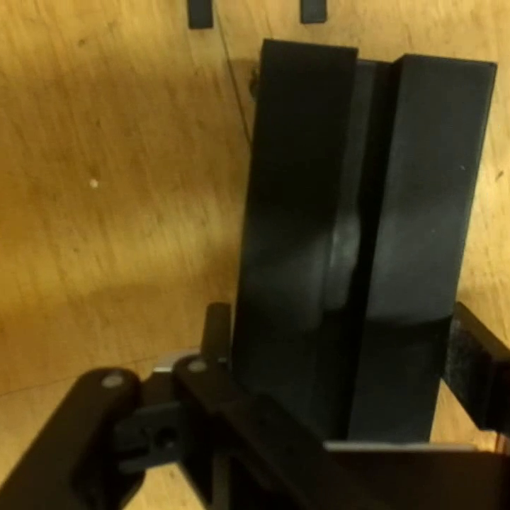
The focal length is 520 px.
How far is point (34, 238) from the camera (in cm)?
17.9
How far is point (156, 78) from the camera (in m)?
0.168
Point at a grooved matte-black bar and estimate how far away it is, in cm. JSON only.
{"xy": [443, 83], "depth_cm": 14.5}
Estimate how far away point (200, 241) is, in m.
0.180
